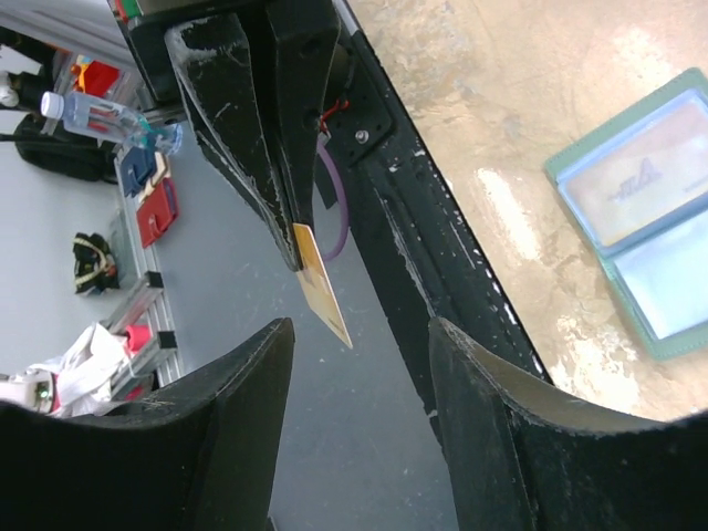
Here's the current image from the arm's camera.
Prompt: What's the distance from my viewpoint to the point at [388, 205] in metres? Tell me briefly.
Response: It's 0.423 m away.

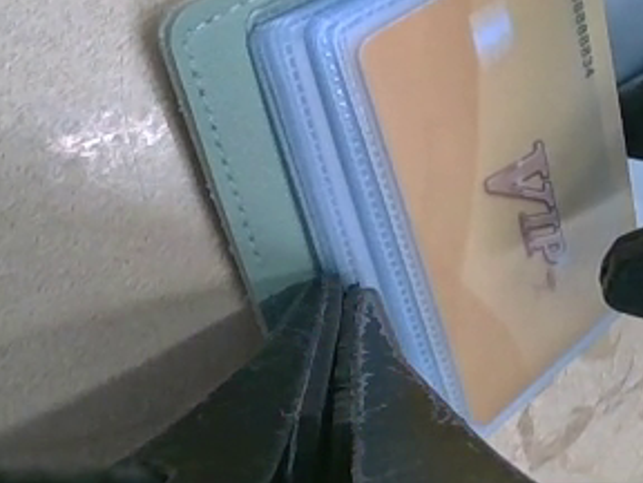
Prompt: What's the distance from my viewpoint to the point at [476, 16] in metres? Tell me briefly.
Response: It's 0.138 m away.

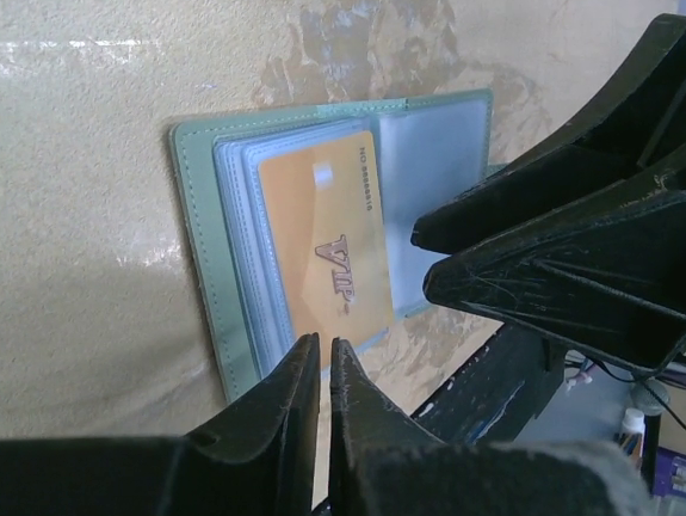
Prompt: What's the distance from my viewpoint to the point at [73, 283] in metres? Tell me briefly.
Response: It's 0.125 m away.

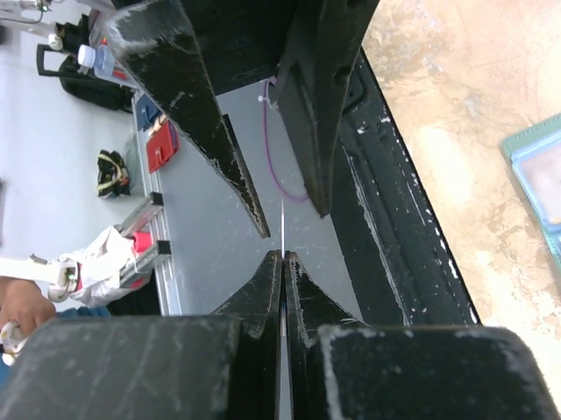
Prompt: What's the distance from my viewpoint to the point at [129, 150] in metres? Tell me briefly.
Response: It's 2.560 m away.

